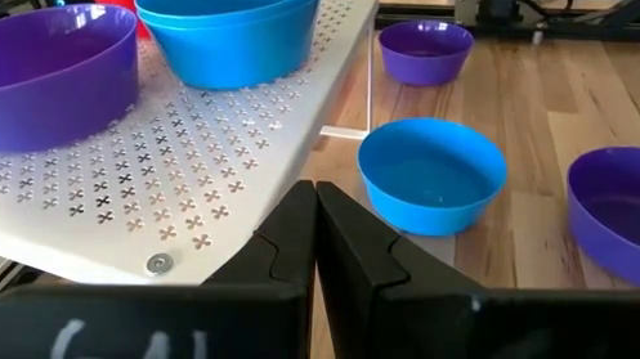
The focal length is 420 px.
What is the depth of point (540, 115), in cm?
46.4
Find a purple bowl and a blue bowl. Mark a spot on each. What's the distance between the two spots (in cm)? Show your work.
Purple bowl: pixel (630, 183), depth ≈ 34.8 cm
Blue bowl: pixel (432, 165), depth ≈ 40.6 cm
Gap across the image ≈ 14.8 cm
Depth gap = 40.6 - 34.8 = 5.8 cm
Distance = √(gap across the image² + depth gap²) = √(14.8² + 5.8²) = 15.9 cm
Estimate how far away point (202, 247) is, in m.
0.17
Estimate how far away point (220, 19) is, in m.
0.22
